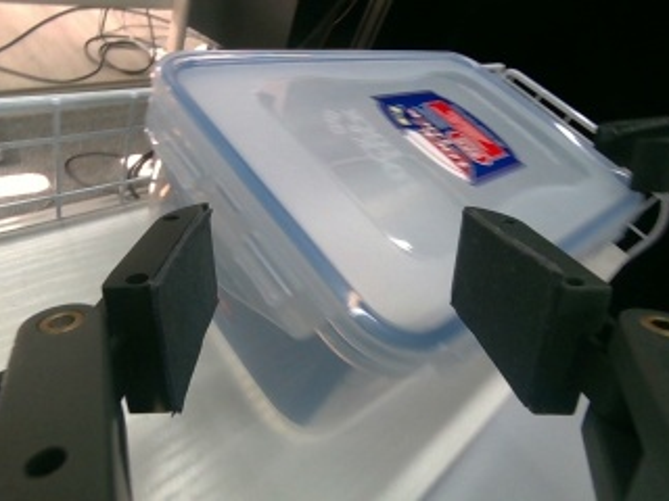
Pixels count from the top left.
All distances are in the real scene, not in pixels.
Euclidean point (621, 191)–point (254, 30): 163.4 cm
straight-line distance point (143, 424) to point (289, 460): 10.6 cm
sensor-to-point (143, 424) distance: 30.1 cm
point (465, 422) distance from lens: 42.7 cm
point (13, 59) depth from viewpoint: 145.2 cm
point (621, 191) camera depth: 22.8 cm
depth of point (141, 322): 7.4 cm
camera range to point (254, 30): 160.8 cm
